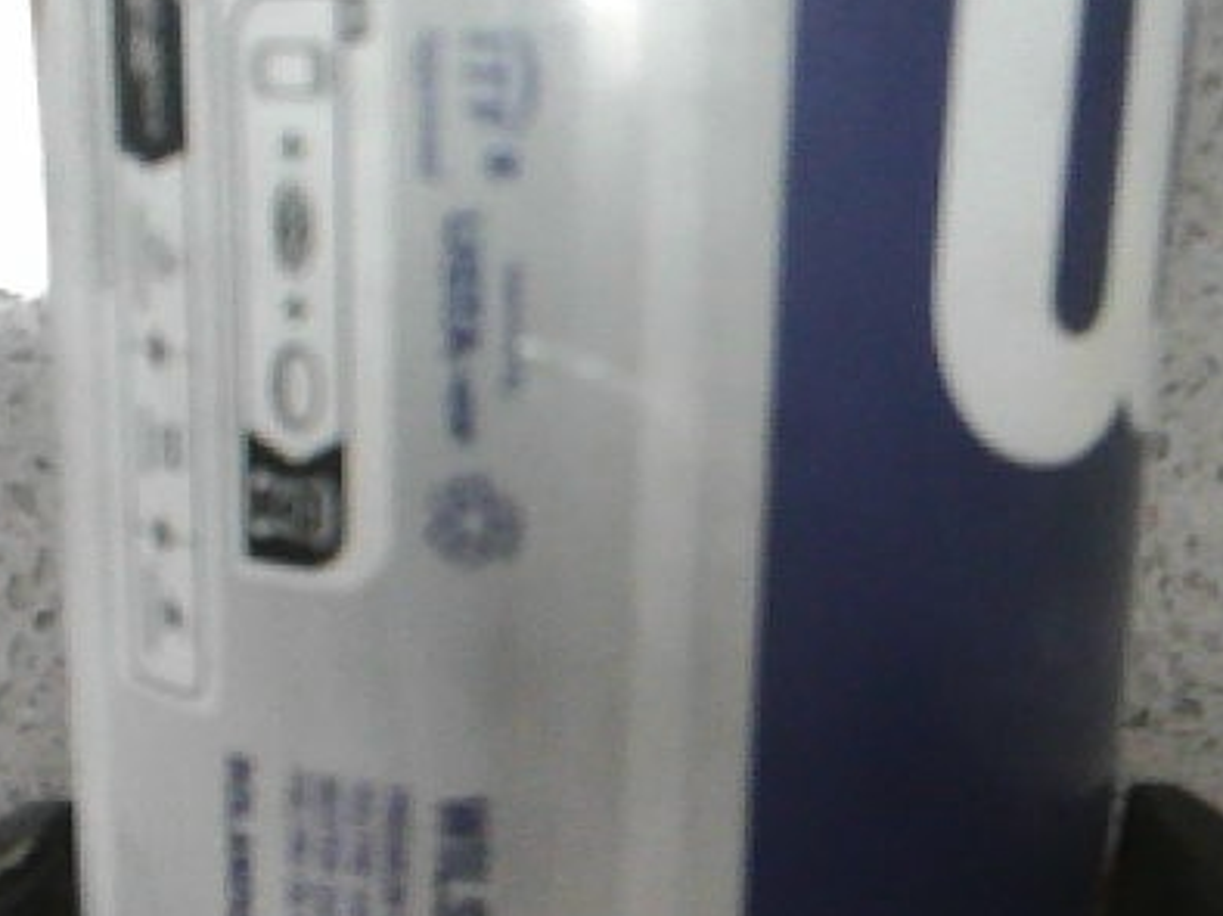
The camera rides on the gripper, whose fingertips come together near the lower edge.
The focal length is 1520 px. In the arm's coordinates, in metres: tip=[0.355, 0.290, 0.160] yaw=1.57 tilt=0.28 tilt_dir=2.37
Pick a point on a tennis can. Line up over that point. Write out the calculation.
Tennis can: pixel (613, 560)
Going straight down, the gripper lands at: (640, 911)
Error right in the image ≈ -0.008 m
Error up in the image ≈ 0.035 m
Image right, in the arm's axes = (cos(yaw), sin(yaw)) = (cos(1.57), sin(1.57)) = (0.001, 1.000)
Image up, in the arm's axes = (-sin(yaw), cos(yaw)) = (-1.000, 0.001)
Move = error right × image right + error up × image up = -0.008 × (0.001, 1.000) + 0.035 × (-1.000, 0.001) = (-0.035, -0.008) m
Goal = tip + move = (0.355, 0.290) + (-0.035, -0.008) = (0.320, 0.282) m
Distance to move = √((-0.035)² + (-0.008)²) = 0.036 m
Lined up to begin with (within 0.02 m)? 0.036 ≥ 0.02, so no
